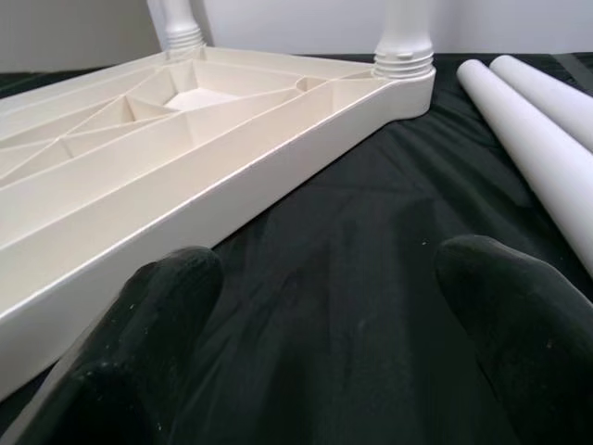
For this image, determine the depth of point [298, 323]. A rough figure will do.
0.17 m
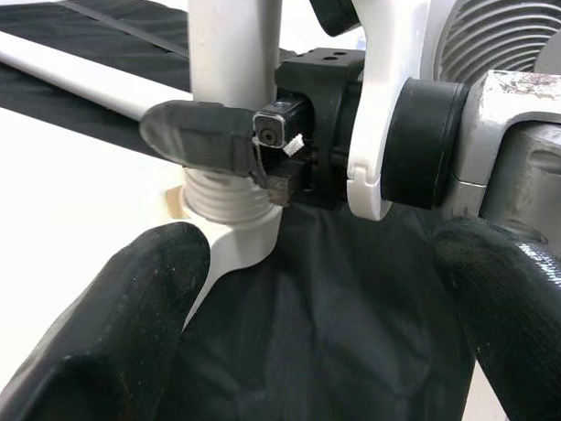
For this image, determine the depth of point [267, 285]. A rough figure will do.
0.20 m
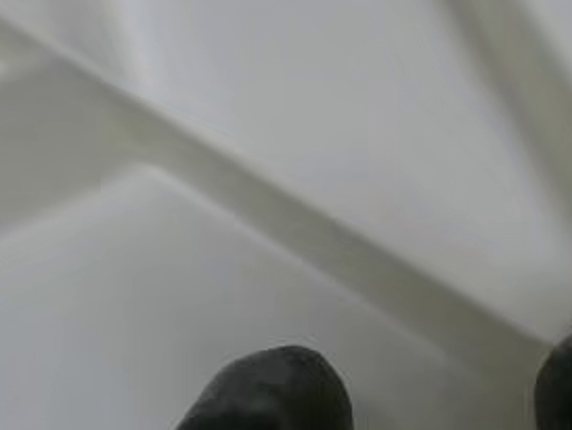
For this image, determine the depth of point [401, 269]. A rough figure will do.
0.12 m
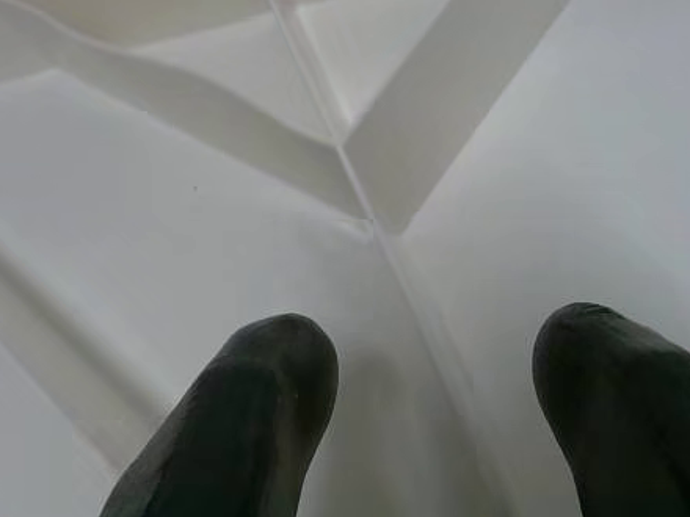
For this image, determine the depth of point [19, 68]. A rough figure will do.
0.22 m
